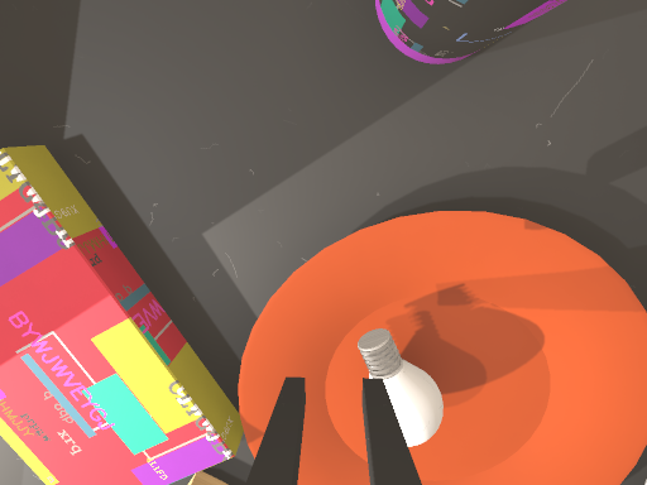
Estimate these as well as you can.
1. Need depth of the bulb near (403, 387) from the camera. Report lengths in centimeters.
17.7 centimetres from the camera.
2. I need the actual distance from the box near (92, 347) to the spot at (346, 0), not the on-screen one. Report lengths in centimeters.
It comes to 19.7 centimetres.
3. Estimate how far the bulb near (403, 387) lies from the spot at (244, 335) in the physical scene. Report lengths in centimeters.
Close to 8.8 centimetres.
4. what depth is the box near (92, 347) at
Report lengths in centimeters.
Maybe 19.1 centimetres.
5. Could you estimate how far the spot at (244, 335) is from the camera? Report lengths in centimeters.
About 21.2 centimetres from the camera.
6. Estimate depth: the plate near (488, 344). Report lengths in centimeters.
20.0 centimetres, roughly.
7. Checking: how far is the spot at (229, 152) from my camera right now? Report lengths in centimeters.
Around 18.4 centimetres.
